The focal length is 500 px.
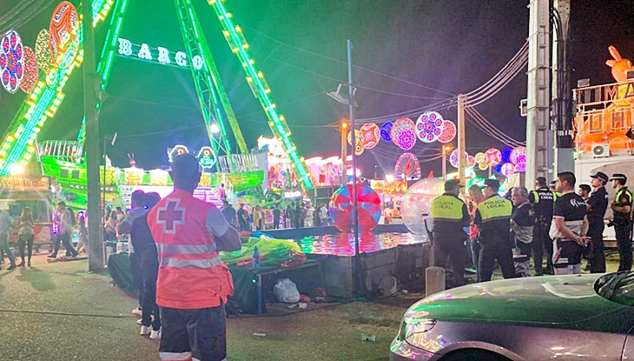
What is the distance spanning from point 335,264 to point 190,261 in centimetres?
473

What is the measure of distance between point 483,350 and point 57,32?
19.0 metres

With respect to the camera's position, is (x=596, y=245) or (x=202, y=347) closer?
(x=202, y=347)

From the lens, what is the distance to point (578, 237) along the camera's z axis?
6.61 metres

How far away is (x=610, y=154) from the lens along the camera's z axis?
61.4 feet

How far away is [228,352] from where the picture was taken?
18.1ft

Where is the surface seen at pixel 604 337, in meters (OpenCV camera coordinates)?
(1.58, 0.86, 2.74)

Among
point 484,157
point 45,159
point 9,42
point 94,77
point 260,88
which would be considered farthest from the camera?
point 484,157

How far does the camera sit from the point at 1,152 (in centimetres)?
2009

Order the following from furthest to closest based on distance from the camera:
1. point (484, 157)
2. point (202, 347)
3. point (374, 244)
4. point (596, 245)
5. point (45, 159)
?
point (484, 157)
point (45, 159)
point (374, 244)
point (596, 245)
point (202, 347)

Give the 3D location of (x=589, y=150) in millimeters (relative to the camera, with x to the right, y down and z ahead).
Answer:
(10603, -1184, 19375)

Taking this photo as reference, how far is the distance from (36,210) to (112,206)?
298 centimetres

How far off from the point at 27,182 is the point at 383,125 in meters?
16.5

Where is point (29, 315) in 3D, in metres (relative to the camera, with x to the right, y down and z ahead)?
(-4.23, 1.99, 7.34)

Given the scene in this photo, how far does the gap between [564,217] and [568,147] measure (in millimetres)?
5782

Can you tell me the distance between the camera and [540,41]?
36.3 feet

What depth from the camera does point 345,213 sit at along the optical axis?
36.6 ft

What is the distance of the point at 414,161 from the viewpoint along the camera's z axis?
37.0 metres

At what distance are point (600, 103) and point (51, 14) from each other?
22.1 metres

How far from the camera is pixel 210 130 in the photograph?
31.1m

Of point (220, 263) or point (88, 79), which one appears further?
point (88, 79)

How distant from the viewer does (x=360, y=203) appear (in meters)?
11.2

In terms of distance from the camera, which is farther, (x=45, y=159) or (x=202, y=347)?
(x=45, y=159)
